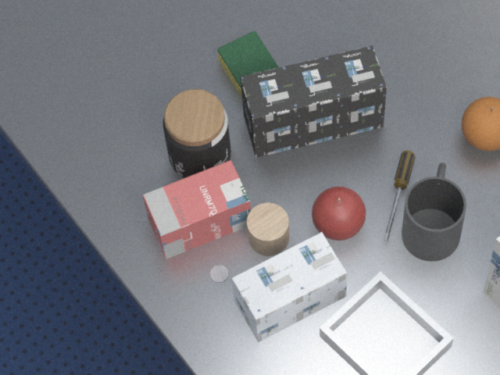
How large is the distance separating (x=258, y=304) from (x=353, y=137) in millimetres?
300

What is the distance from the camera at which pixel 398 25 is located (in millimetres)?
2103

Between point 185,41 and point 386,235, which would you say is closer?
point 386,235

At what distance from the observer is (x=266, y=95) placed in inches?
76.45

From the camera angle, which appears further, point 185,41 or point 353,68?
point 185,41

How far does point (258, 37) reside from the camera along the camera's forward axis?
2.068 meters

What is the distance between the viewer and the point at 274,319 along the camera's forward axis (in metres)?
1.872

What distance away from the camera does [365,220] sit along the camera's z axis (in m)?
1.946

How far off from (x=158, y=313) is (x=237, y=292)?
119mm

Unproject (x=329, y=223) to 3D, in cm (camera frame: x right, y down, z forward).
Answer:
(9.8, 4.4, 191.9)

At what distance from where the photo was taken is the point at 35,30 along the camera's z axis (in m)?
2.121

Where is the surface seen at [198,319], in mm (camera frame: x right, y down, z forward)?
(-64, 163, 1926)

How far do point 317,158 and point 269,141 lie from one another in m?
0.072

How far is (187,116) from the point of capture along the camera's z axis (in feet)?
6.325

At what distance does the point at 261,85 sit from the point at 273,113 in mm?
43

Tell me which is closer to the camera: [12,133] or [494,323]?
[494,323]

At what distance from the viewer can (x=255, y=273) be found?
186.8 cm
